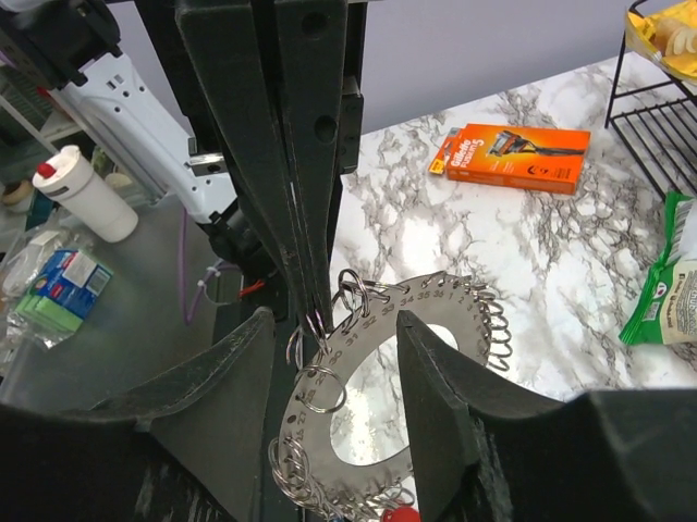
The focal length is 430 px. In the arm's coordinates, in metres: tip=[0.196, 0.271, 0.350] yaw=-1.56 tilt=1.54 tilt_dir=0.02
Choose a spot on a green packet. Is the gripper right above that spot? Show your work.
Green packet: pixel (664, 318)
Going straight down, the gripper lands at: (440, 494)
Gap right in the picture ≈ 0.231 m
Gap up in the picture ≈ 0.125 m
Picture right, in the arm's axes = (cos(yaw), sin(yaw)) = (cos(-1.56), sin(-1.56)) = (0.011, -1.000)
Picture up, in the arm's axes = (-sin(yaw), cos(yaw)) = (1.000, 0.011)
Move = gap right * picture right + gap up * picture up = 0.231 * (0.011, -1.000) + 0.125 * (1.000, 0.011) = (0.128, -0.230) m
Target = tip + move = (0.196, 0.271) + (0.128, -0.230) = (0.324, 0.041) m
Length of the move = sqrt(0.128^2 + (-0.230)^2) = 0.263 m
Lined up (within 0.02 m)? 0.263 >= 0.02, so no
